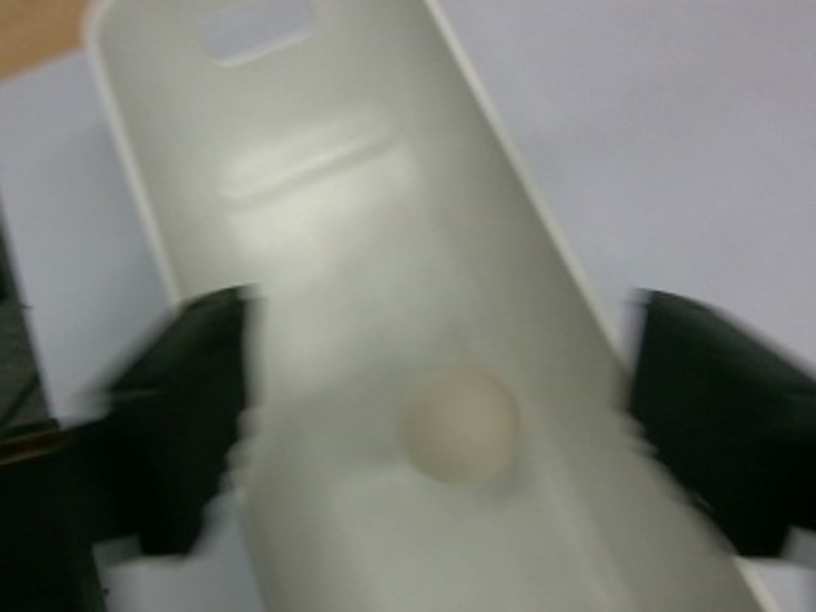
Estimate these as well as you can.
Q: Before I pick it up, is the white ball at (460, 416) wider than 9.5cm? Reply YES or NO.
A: NO
